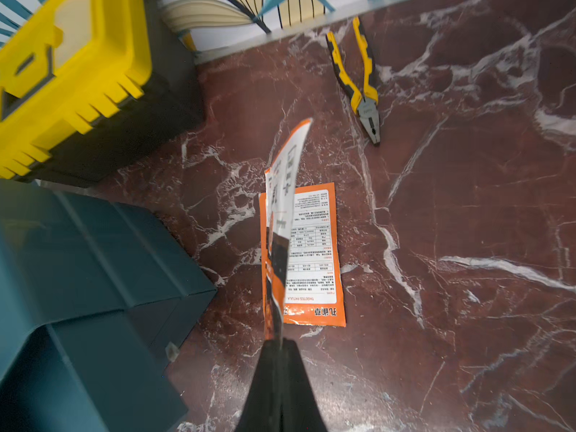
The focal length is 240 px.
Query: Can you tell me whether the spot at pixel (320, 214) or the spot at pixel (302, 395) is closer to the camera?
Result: The spot at pixel (302, 395)
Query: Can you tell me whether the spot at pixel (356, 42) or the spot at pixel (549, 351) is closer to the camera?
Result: The spot at pixel (549, 351)
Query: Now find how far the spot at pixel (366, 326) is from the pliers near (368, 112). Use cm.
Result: About 24.8 centimeters
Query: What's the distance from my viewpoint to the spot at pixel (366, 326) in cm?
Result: About 30.0 centimeters
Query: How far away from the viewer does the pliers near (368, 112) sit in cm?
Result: About 31.6 centimeters
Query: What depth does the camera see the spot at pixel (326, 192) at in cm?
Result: About 33.6 centimeters
